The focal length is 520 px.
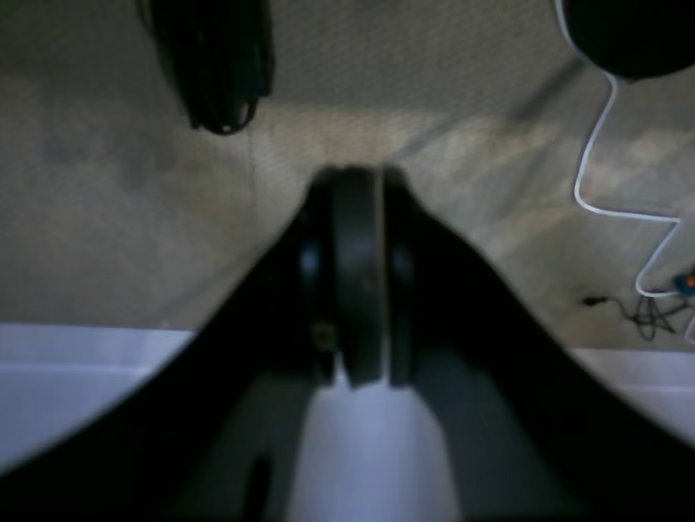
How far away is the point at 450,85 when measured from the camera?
625 millimetres

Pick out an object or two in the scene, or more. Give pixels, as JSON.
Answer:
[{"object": "white cord", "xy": [585, 156]}]

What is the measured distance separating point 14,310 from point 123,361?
0.22m

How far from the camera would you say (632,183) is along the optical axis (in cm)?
76.6

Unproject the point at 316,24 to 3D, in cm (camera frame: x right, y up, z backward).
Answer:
(-3.4, 26.1, -56.3)

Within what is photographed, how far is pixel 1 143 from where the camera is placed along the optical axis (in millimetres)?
693

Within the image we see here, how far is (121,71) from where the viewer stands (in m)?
0.61

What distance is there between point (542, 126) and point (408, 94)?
7.62 inches

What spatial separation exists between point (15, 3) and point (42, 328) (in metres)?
0.72

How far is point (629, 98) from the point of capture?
643mm

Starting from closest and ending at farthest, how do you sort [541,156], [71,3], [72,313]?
1. [71,3]
2. [541,156]
3. [72,313]

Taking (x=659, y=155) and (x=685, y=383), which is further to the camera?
(x=685, y=383)

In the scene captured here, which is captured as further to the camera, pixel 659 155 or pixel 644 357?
pixel 644 357

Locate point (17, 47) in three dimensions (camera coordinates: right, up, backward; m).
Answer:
(-0.368, 0.239, -0.587)

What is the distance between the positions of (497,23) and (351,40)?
0.541 feet

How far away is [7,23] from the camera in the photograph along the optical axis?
566 millimetres

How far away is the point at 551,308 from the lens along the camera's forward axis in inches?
40.55

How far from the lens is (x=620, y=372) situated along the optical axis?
48.07 inches
